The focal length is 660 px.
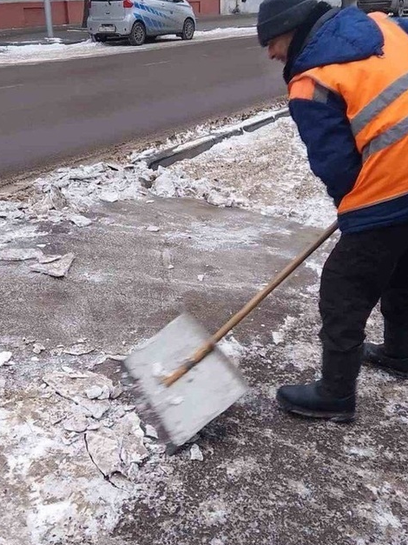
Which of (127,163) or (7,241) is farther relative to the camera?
(127,163)

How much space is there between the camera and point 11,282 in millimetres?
3801

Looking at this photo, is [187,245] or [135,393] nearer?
[135,393]

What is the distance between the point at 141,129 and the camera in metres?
8.27

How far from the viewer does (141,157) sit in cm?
626

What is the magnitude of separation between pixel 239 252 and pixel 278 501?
2.30m

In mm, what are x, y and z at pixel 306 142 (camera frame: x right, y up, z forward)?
(357, 456, 2337)

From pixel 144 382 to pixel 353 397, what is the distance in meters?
0.86

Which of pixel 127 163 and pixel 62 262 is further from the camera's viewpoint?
pixel 127 163

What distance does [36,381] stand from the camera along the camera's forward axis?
2.86 m

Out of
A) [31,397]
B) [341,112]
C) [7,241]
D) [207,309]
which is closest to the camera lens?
[341,112]

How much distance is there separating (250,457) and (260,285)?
157 cm

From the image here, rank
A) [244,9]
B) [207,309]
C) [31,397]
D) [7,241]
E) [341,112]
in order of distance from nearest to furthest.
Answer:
[341,112]
[31,397]
[207,309]
[7,241]
[244,9]

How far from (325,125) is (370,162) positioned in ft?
0.64

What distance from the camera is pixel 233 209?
16.9 ft

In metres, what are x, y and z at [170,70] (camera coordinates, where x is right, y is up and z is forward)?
(-0.68, 4.08, 13.51)

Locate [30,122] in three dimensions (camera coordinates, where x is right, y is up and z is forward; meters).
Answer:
(-2.27, 1.96, 8.69)

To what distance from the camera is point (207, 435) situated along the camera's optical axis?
8.53 feet

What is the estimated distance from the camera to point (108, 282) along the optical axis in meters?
3.88

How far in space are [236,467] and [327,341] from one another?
60 cm

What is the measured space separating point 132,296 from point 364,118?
1.90 m

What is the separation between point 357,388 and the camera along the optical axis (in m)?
2.87

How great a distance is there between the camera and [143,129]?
8.23m
